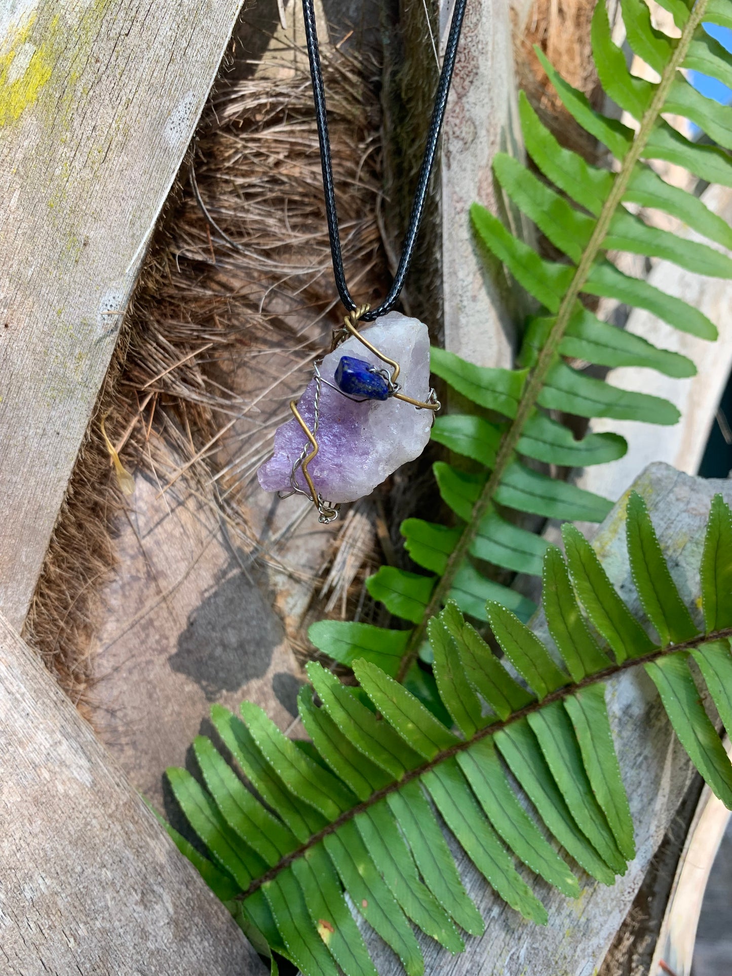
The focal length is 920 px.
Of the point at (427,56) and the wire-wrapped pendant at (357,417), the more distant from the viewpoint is the point at (427,56).
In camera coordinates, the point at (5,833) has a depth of 0.206 metres.
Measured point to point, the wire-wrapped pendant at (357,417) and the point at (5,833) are 0.122 metres apart.
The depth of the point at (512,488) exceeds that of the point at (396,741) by 0.044 metres.
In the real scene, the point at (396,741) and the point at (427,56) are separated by 0.178 metres, point to point.
